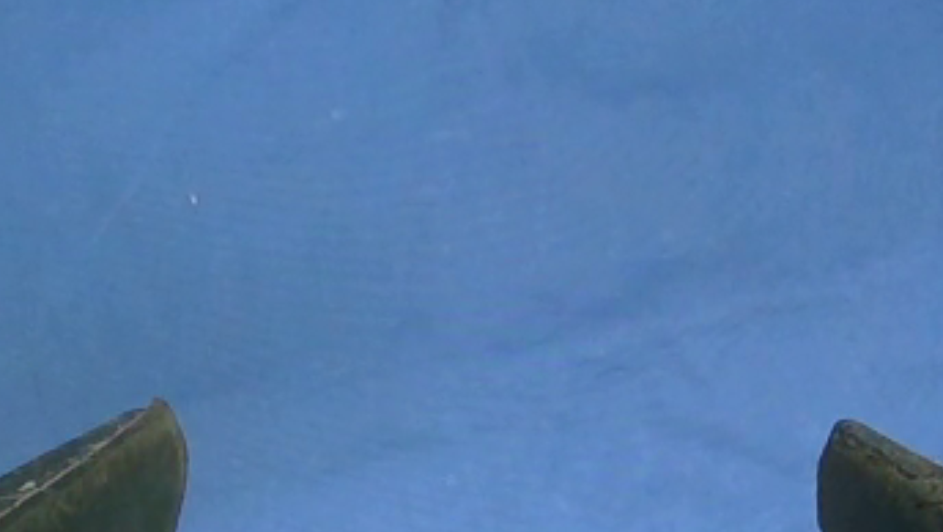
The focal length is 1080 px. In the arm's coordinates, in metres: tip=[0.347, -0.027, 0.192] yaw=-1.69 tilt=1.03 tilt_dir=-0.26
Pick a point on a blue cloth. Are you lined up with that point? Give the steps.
Blue cloth: at (431, 67)
Spot straight below the gripper: (373, 452)
Error right in the image ≈ 0.015 m
Error up in the image ≈ 0.119 m
Image right, in the arm's axes = (cos(yaw), sin(yaw)) = (cos(-1.69), sin(-1.69)) = (-0.119, -0.993)
Image up, in the arm's axes = (-sin(yaw), cos(yaw)) = (0.993, -0.119)
Move = error right × image right + error up × image up = 0.015 × (-0.119, -0.993) + 0.119 × (0.993, -0.119) = (0.116, -0.029) m
Target = tip + move = (0.347, -0.027) + (0.116, -0.029) = (0.463, -0.056) m
Distance to move = √(0.116² + (-0.029)²) = 0.120 m
Lined up (within 0.02 m)? 0.120 ≥ 0.02, so no
